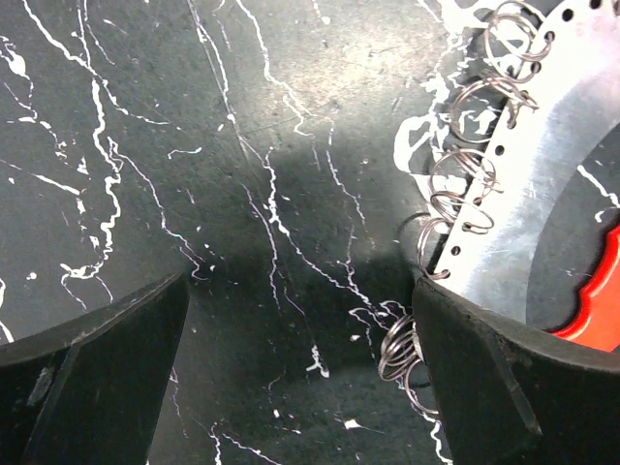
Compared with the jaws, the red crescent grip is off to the right.
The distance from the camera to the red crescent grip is 0.152 meters.
